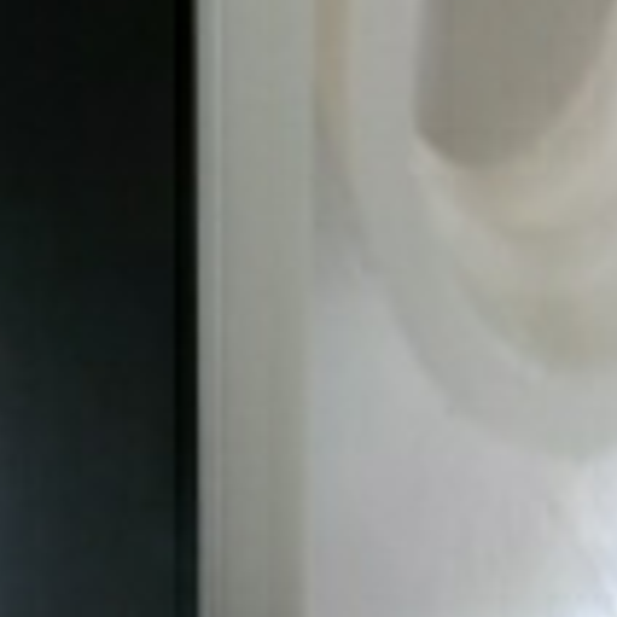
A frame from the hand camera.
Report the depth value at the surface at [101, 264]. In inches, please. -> 3.6
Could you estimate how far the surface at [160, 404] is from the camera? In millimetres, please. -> 96
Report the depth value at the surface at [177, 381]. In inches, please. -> 3.8
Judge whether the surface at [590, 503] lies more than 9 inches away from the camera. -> No.
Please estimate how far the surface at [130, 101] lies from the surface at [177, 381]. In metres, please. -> 0.018
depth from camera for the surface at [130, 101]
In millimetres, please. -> 90
